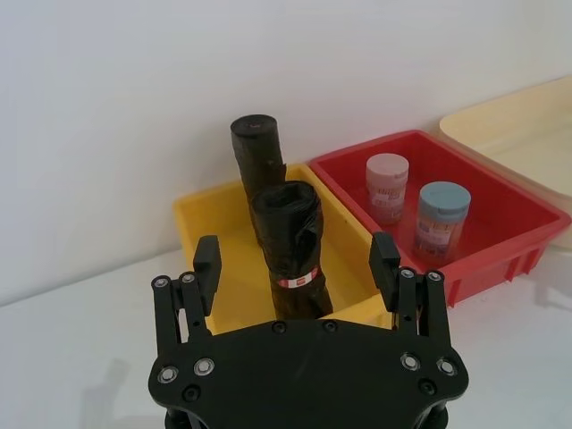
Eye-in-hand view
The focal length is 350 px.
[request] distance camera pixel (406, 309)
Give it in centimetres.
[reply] 13.8 cm
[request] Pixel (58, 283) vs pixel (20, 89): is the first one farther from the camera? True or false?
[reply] True
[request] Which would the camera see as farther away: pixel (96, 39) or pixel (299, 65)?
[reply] Pixel (299, 65)
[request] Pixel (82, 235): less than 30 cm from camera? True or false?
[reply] False
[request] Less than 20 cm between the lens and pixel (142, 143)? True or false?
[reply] False
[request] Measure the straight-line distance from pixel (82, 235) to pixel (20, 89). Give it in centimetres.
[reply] 16.7 cm
